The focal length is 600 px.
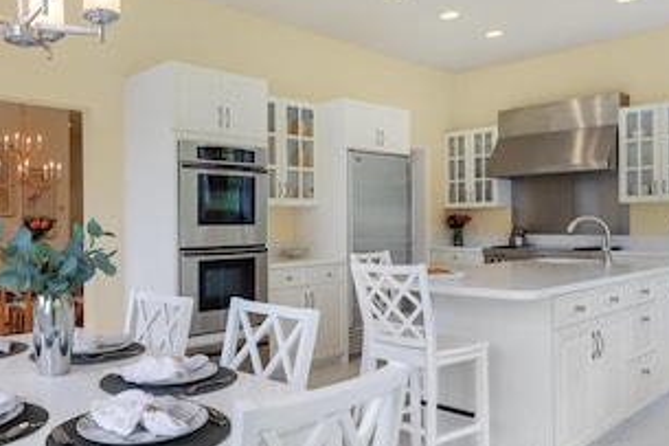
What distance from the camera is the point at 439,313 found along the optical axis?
10.5ft

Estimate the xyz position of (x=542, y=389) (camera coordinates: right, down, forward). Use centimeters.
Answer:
(91, 75, 275)

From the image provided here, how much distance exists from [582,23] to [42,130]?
6292 mm

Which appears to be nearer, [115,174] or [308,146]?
[115,174]

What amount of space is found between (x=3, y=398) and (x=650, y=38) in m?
6.23

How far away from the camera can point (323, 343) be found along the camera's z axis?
15.9 ft

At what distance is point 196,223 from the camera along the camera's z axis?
12.8 feet

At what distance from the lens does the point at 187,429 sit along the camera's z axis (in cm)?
125

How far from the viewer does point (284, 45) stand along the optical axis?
5389 mm

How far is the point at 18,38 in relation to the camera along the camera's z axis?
2.05m

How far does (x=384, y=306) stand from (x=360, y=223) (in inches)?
95.0

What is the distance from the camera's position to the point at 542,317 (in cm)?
277

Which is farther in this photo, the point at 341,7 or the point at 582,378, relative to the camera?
the point at 341,7

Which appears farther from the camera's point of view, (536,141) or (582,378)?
(536,141)

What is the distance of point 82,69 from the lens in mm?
3984

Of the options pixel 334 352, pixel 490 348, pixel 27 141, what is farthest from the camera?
pixel 27 141

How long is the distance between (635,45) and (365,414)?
19.5ft

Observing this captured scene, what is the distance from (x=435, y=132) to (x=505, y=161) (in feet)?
3.38

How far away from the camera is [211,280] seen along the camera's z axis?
3.98 m

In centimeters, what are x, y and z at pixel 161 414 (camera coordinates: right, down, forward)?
(-39, 42, 127)

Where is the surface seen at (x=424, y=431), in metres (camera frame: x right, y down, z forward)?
(0.40, 0.97, 2.79)

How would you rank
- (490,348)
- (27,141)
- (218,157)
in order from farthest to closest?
1. (27,141)
2. (218,157)
3. (490,348)

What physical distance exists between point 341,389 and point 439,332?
7.29ft
